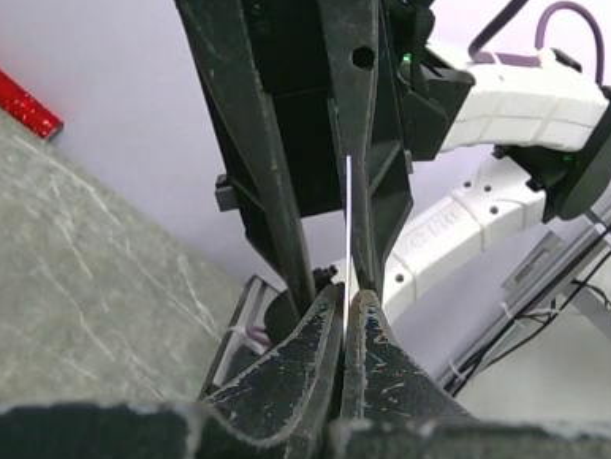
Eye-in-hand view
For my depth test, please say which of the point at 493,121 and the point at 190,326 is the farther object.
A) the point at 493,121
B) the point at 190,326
B)
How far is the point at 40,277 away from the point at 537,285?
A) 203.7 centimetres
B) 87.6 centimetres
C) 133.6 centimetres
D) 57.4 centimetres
D)
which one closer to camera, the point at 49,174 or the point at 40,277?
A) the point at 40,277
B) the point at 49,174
A)
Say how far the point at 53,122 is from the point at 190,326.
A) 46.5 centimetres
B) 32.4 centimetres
B)
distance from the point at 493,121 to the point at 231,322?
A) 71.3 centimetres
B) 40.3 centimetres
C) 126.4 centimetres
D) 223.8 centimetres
B)
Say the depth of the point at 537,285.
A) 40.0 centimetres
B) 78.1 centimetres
B)
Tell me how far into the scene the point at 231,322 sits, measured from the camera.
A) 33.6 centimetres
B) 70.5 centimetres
B)
